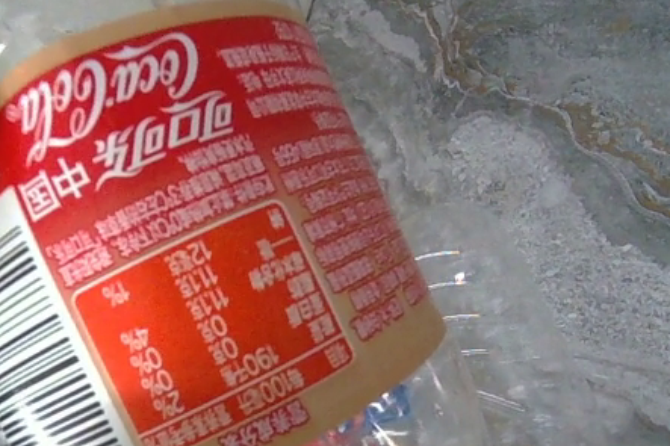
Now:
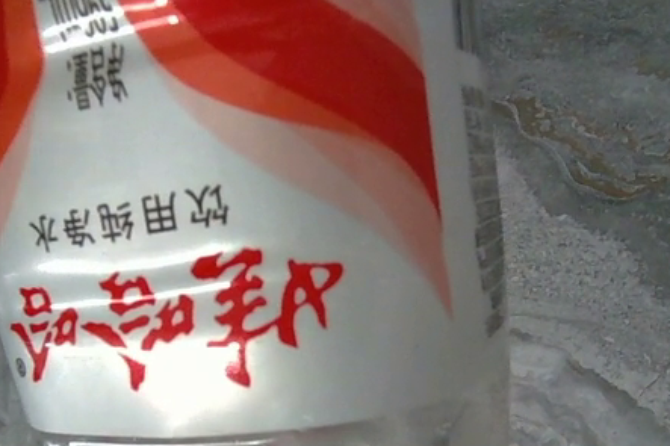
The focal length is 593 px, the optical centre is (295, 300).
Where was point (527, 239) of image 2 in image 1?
[585, 271]
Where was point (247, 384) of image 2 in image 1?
moved
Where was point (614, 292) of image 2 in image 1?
out of view
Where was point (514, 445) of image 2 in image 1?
out of view
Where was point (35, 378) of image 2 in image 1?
moved
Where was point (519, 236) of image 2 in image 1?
[576, 267]
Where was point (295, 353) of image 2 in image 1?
out of view
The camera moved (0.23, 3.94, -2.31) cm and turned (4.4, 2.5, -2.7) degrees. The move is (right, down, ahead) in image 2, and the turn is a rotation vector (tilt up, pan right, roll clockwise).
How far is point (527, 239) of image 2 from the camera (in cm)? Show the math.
Same point in image 1: (585, 271)
Lens distortion: small
Corrected for the turn = (585, 271) rotated by (-4.4, -2.5, 2.7) degrees = (554, 330)
Disparity in y = 330 − 239 = 91 px
Pixels from centre = 330 − 300 = 30 px
Depth = (focal length × move down − pixels from centre × move ahead) / disparity = (593 × 3.94 − 30 × (-2.31)) / 91 = (2336.42 − (-69.3)) / 91 = 2405.72 / 91 = 26.4 cm
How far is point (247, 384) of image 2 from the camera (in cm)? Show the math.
Same point in image 1: it moved, so can't triangulate
Depth ≈ 6.1 cm
